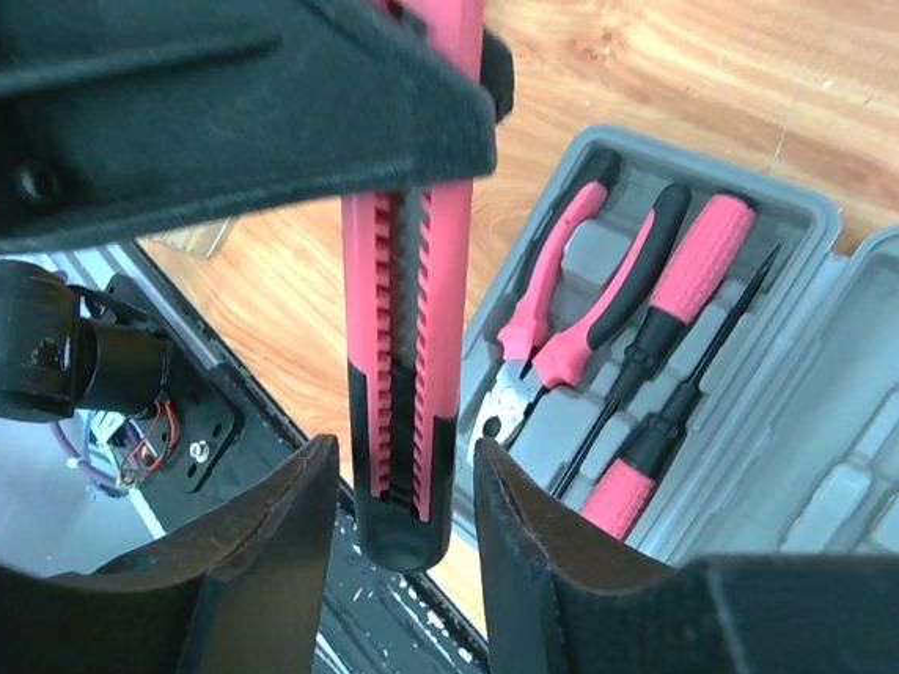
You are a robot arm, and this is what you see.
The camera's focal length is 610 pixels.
- jaw tip to the pink-and-black screwdriver at (706,252) distance (inches): 6.8
- camera depth of the case at (807,454) (inches): 9.5
- the case at (807,454) lateral offset (inches): right 6.1
